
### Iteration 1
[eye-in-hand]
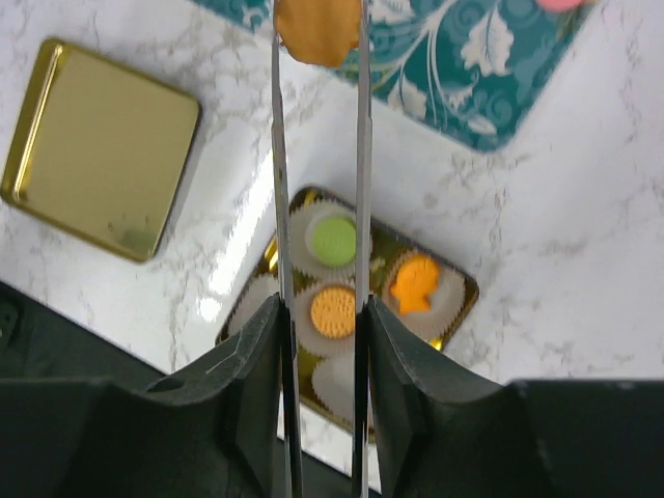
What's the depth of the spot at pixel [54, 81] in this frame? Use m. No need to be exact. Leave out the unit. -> 0.40
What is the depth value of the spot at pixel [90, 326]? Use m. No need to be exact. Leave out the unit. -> 0.43
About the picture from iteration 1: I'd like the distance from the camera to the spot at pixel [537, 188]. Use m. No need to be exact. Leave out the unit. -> 0.36

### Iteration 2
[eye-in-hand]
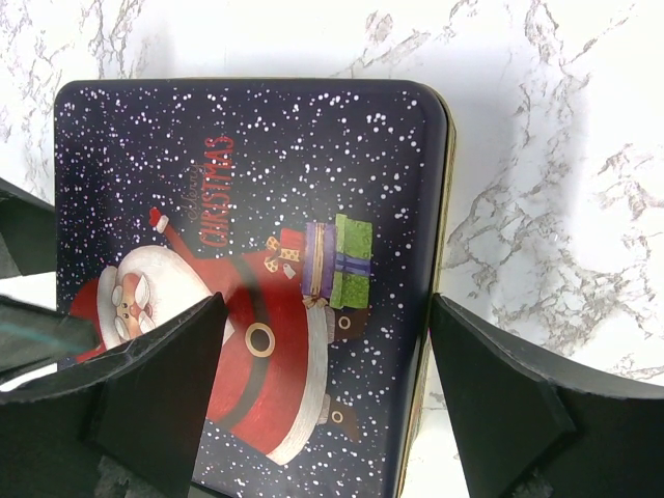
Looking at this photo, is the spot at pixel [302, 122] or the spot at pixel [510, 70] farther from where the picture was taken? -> spot at pixel [510, 70]
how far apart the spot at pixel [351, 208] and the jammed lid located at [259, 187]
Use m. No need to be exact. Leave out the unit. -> 0.03
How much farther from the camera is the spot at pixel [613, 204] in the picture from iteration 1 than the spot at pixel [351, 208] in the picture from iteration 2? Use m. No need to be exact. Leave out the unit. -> 0.22
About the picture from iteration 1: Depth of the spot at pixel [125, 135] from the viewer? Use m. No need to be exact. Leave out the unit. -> 0.40
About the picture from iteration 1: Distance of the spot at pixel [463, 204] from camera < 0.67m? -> Yes.
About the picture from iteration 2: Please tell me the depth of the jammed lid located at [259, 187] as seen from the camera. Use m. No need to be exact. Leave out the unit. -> 0.14
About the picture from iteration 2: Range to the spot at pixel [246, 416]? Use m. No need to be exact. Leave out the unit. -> 0.16
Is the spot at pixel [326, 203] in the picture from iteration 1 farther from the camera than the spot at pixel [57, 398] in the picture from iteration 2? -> Yes.
